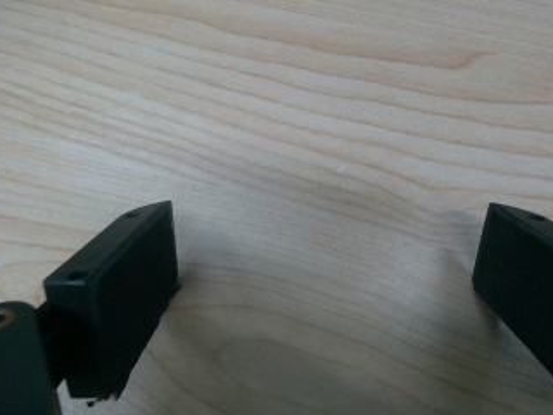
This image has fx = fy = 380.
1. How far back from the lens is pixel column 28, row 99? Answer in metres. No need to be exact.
0.14 metres
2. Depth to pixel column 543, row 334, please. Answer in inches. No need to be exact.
3 inches
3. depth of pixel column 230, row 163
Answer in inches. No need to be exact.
5 inches
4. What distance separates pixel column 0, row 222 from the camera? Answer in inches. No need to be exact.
4 inches
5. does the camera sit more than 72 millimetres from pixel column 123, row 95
yes
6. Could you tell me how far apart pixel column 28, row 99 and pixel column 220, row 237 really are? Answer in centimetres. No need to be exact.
9 centimetres
